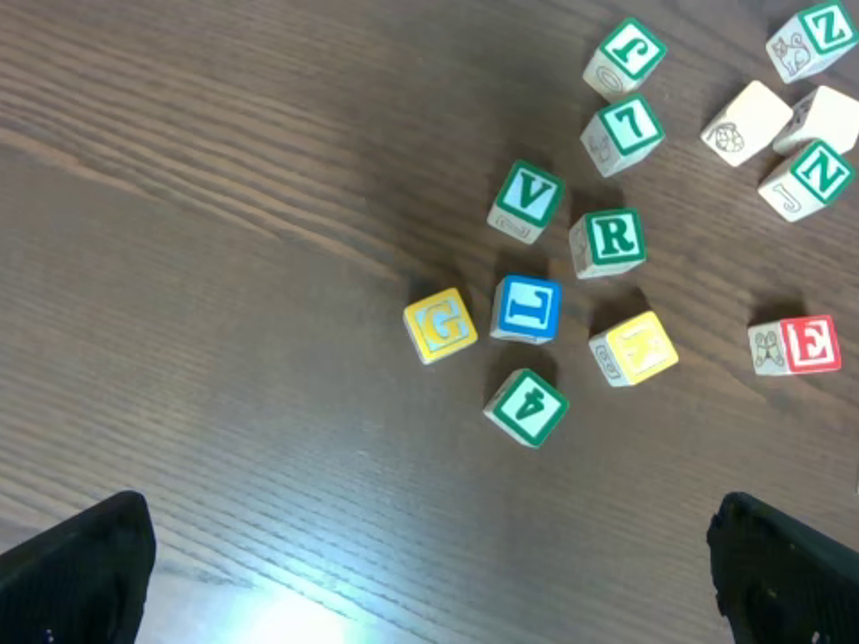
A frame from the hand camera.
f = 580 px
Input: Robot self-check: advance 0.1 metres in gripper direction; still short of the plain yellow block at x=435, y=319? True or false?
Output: True.
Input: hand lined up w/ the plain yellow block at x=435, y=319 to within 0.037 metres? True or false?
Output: False.
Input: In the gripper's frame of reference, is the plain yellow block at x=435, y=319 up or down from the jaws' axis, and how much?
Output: Down by 0.059 metres.
